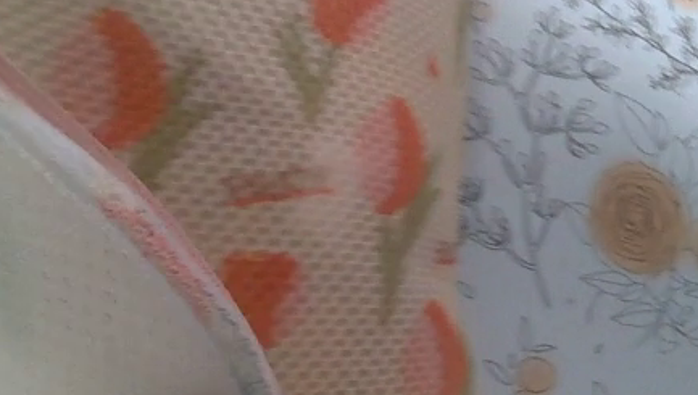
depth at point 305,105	6 inches
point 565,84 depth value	9 inches
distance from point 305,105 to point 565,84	4 inches
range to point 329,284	6 inches
